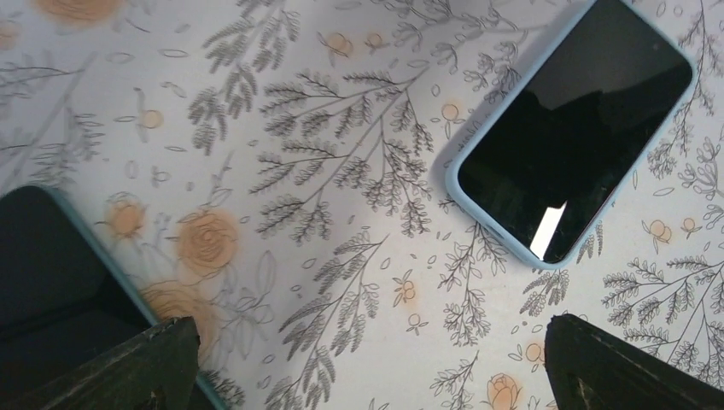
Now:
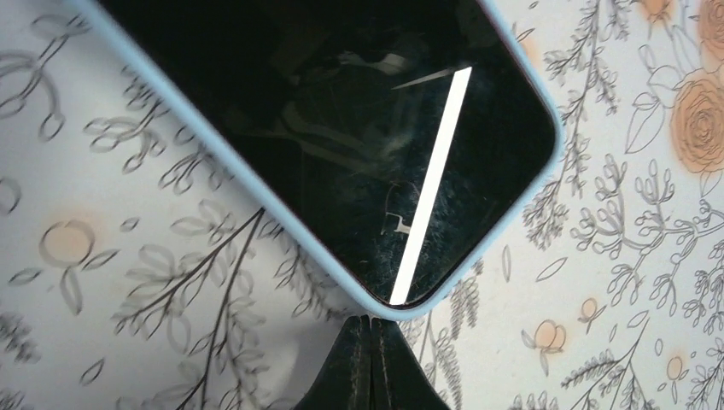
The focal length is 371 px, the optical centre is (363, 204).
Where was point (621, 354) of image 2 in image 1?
[713, 263]
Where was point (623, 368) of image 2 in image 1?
[714, 273]
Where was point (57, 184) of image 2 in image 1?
[451, 90]
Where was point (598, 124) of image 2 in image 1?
[699, 119]
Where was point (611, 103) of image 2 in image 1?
[710, 110]
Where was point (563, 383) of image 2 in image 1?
[668, 264]
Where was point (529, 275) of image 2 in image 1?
[648, 190]
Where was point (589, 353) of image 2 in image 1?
[688, 252]
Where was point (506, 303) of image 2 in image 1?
[633, 201]
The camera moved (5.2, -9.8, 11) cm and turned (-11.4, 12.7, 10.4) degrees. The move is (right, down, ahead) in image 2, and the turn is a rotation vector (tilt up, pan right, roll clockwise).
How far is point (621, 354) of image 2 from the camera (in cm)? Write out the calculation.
Match in image 1: (713, 263)
Lens distortion: small
With the camera's turn undone = (713, 263) rotated by (11.4, -12.7, -10.4) degrees = (582, 138)
Disparity in y = 138 - 354 = -216 px
Pixels from centre = 138 - 204 = -66 px
Depth = (focal length * move down - pixels from centre * move ahead) / disparity = (371 * (-9.8) - (-66) * 11) / (-216) = (-3635.8 - (-726)) / (-216) = -2909.8 / (-216) = 13.5 cm
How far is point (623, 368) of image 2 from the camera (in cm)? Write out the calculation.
Match in image 1: (714, 273)
Lens distortion: small
With the camera's turn undone = (714, 273) rotated by (11.4, -12.7, -10.4) degrees = (583, 146)
Disparity in y = 146 - 368 = -222 px
Pixels from centre = 146 - 204 = -58 px
Depth = (focal length * move down - pixels from centre * move ahead) / disparity = (371 * (-9.8) - (-58) * 11) / (-222) = (-3635.8 - (-638)) / (-222) = -2997.8 / (-222) = 13.5 cm
